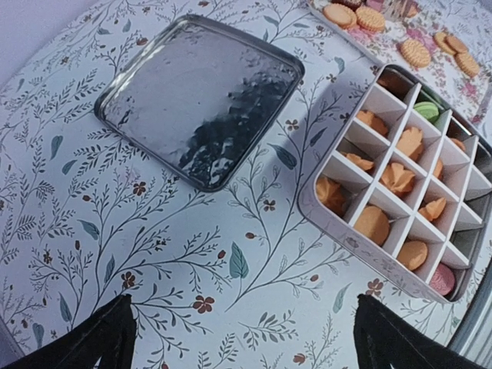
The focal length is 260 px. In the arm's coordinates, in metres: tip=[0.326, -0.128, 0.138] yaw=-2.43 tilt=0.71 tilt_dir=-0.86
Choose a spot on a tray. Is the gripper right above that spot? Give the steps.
Tray: pixel (455, 253)
Spot straight below the gripper: (244, 278)
Error right in the picture ≈ 0.189 m
Error up in the picture ≈ 0.010 m
Picture right, in the arm's axes = (cos(yaw), sin(yaw)) = (cos(-2.43), sin(-2.43)) = (-0.757, -0.653)
Picture up, in the arm's axes = (-sin(yaw), cos(yaw)) = (0.653, -0.757)
Move = error right * picture right + error up * picture up = 0.189 * (-0.757, -0.653) + 0.010 * (0.653, -0.757) = (-0.137, -0.131) m
Goal = tip + move = (0.326, -0.128) + (-0.137, -0.131) = (0.189, -0.259) m
Length of the move = sqrt((-0.137)^2 + (-0.131)^2) = 0.190 m
Lined up (within 0.02 m)? 0.190 >= 0.02, so no
